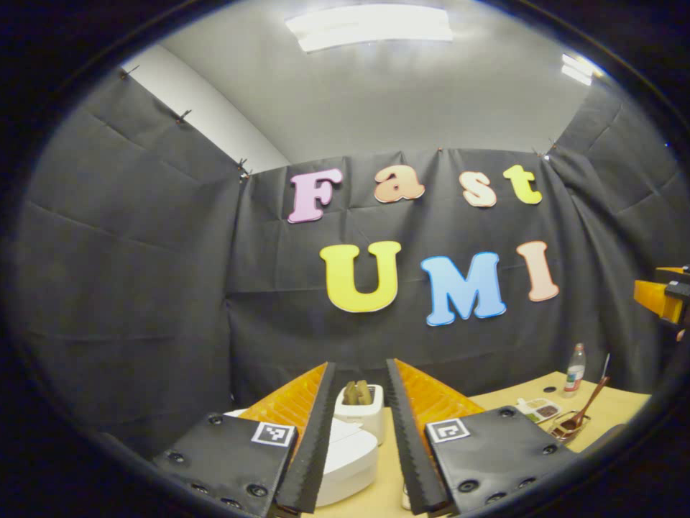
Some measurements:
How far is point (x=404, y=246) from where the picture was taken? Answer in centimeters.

In camera coordinates, point (x=404, y=246) has a depth of 97.3cm.

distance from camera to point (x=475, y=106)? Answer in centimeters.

Point (x=475, y=106) lies at roughly 171.9cm from the camera.

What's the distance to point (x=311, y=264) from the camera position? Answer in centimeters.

The camera is separated from point (x=311, y=264) by 101.6cm.

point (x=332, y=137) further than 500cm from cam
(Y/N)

N

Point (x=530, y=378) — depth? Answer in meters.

Looking through the camera, point (x=530, y=378) is about 0.633m away.

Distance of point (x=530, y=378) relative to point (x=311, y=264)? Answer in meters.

The direct distance between point (x=311, y=264) and point (x=530, y=378) works out to 1.186m.

